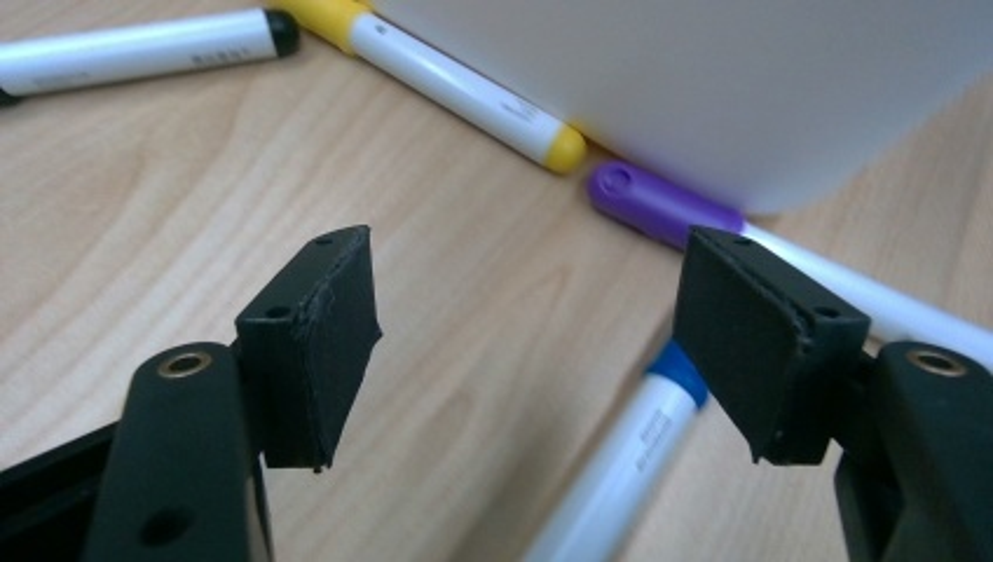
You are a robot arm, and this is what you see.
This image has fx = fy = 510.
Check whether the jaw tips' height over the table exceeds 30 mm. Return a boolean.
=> True
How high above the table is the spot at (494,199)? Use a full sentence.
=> Relative to the table, the height of the spot at (494,199) is 0 mm.
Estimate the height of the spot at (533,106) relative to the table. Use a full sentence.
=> Measured up from the table, the spot at (533,106) is at 15 mm.
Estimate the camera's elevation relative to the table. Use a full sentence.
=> The lens's height over the table is 137 mm.
